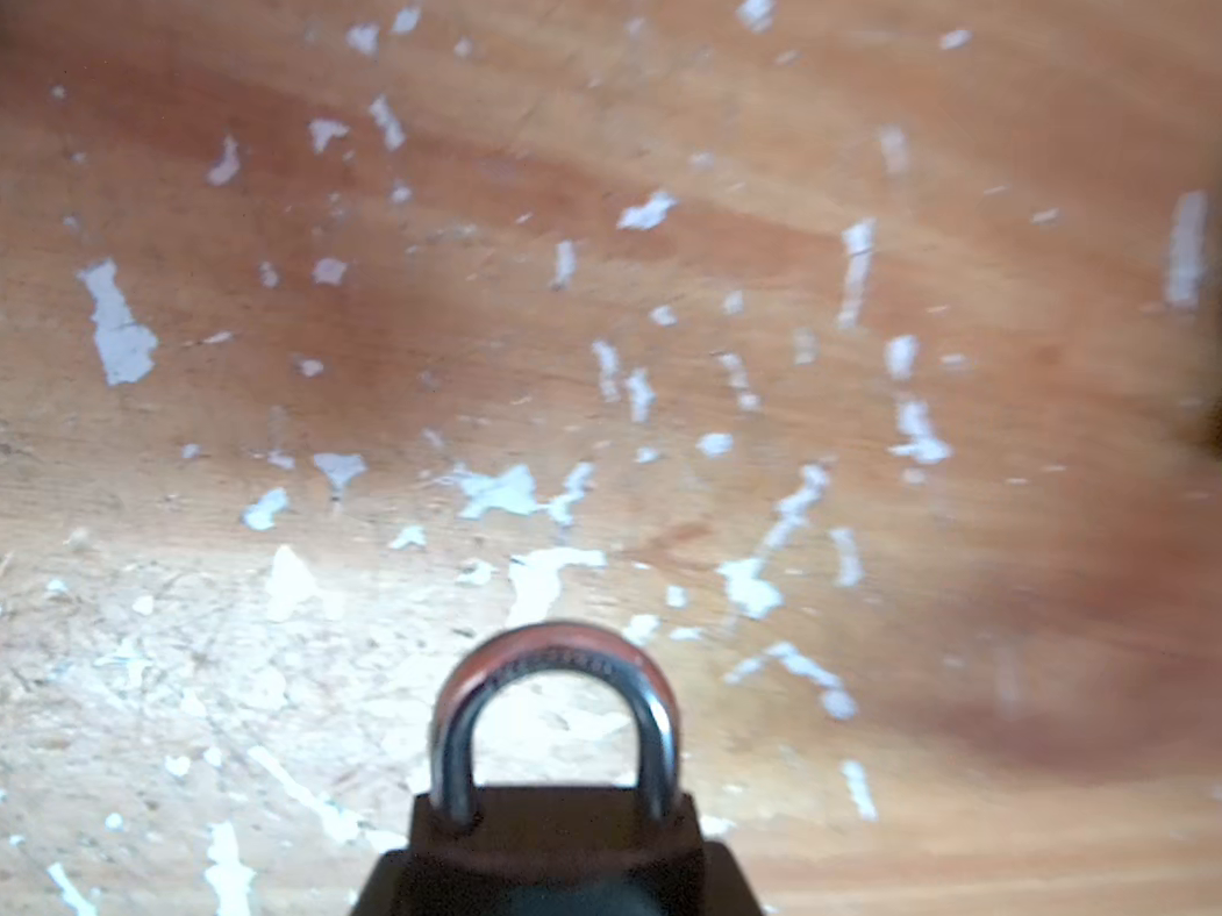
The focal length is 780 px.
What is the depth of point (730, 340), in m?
0.174
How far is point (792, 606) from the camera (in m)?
0.191
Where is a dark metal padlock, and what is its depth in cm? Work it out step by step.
Position in the image: (555, 877)
Endpoints: (411, 846), (702, 846)
Size in pixels = 702 - 411 = 291 px
Actual size: about 3.2 cm
Distance from the camera = focal length * actual size / size in pixels = 780 * 3.2 / 291 = 8.6 cm
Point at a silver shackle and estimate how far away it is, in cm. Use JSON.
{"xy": [578, 649], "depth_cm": 8.4}
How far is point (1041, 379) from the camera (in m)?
0.201
